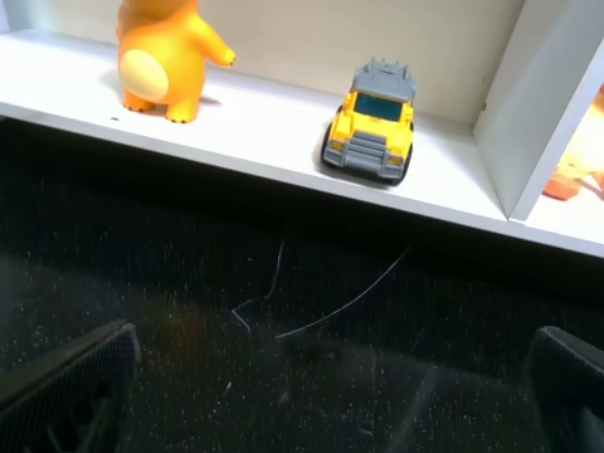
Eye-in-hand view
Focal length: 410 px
I'm about to grab the yellow truck. How wide is it (centimeters)? A rough figure will do. Say it as you would aloud.
Answer:
five centimetres
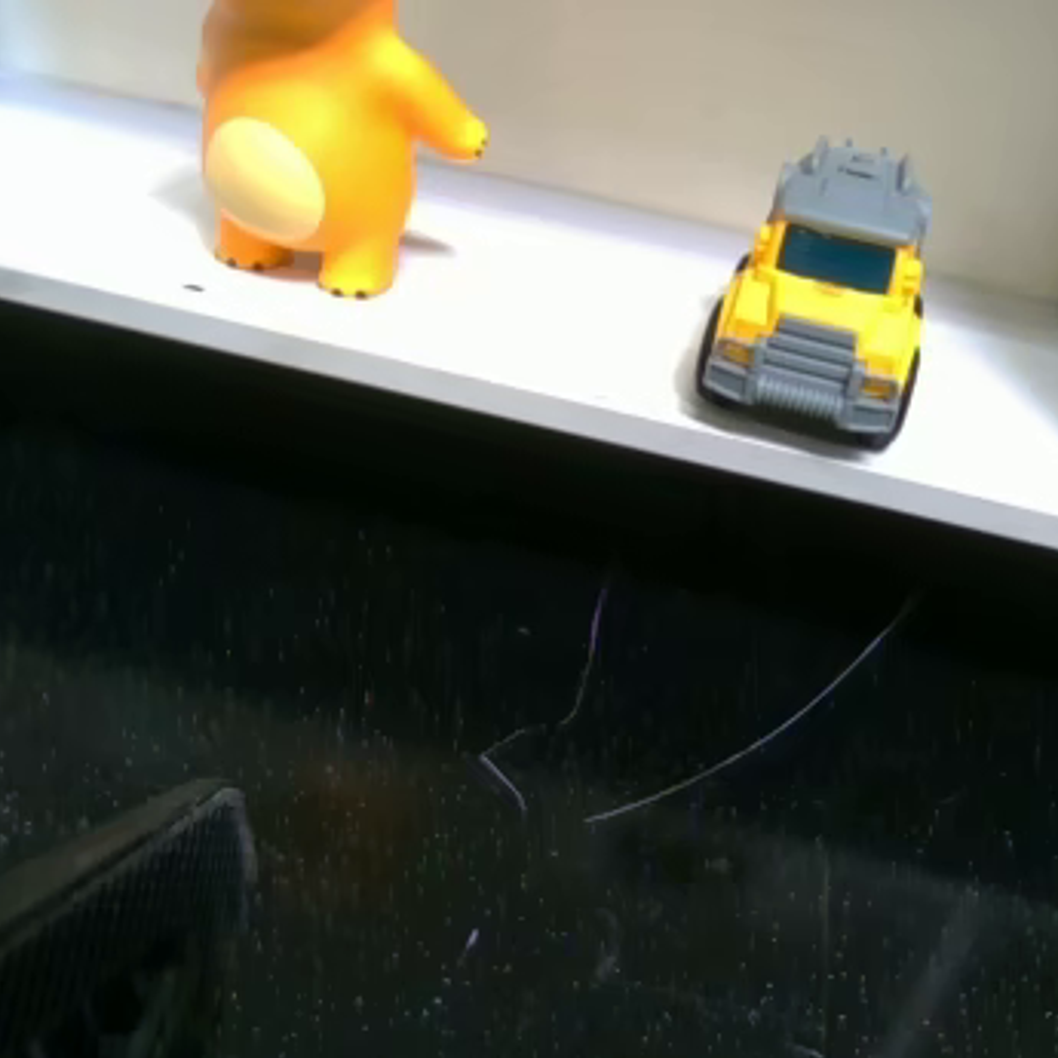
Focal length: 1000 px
I'm about to grab the yellow toy truck. How wide is it (centimeters)? A rough figure will do. Say it as you would aloud.
Answer:
five centimetres
